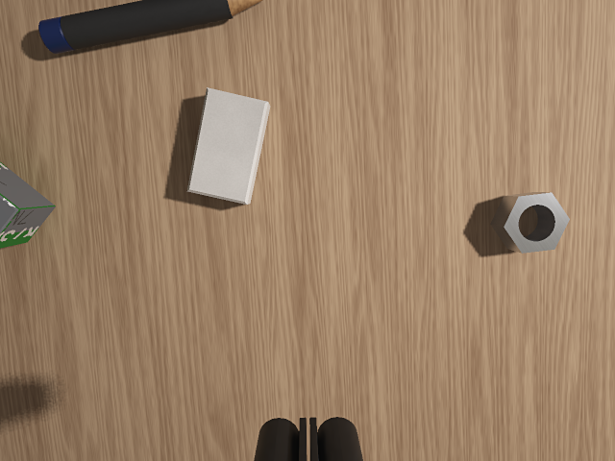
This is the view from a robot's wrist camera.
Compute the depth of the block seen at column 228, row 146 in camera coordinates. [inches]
8.8
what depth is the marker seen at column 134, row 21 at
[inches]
8.5
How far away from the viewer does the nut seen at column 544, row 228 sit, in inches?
9.4
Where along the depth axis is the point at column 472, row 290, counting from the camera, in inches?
9.9
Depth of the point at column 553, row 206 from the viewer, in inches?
9.0
